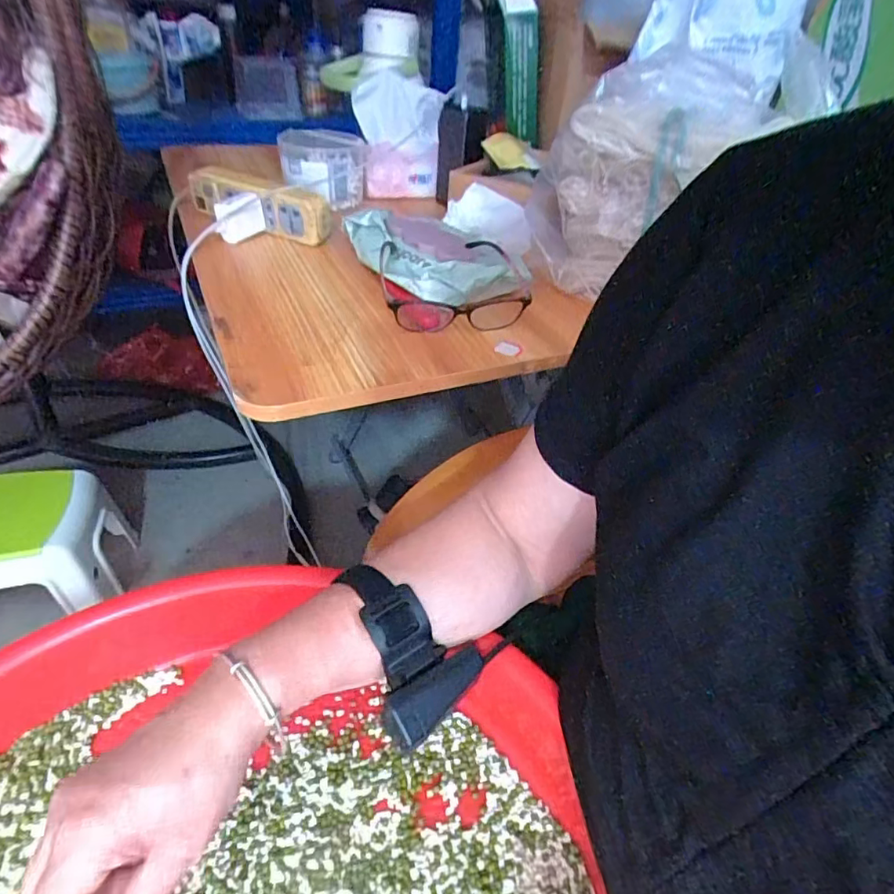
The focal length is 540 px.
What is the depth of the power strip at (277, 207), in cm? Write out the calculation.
Endpoints: (188, 180), (330, 225)
Real span ≈ 18.4 cm
Span in the image = √((330 − 188)² + (225 − 180)²) = 149 px
Distance = focal length × real span / span in the image = 540 × 18.4 / 149 = 66.7 cm
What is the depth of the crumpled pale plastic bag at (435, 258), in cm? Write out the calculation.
Endpoints: (348, 215), (522, 291)
Real span ≈ 20.9 cm
Span in the image = √((522 − 348)² + (291 − 215)²) = 190 px
Distance = focal length × real span / span in the image = 540 × 20.9 / 190 = 59.4 cm
